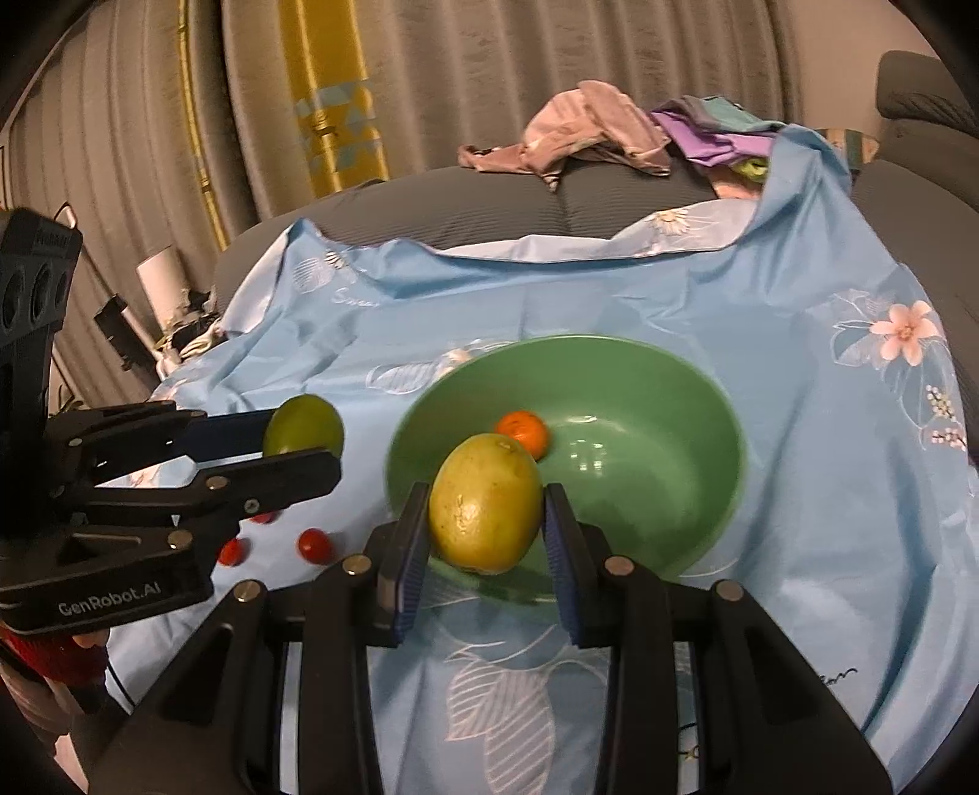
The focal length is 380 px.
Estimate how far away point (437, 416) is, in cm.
25.9
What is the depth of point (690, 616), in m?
0.061
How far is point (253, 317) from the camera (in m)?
0.650
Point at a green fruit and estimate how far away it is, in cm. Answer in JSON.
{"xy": [304, 432], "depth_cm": 12.6}
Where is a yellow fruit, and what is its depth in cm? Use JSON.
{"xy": [486, 501], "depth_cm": 9.8}
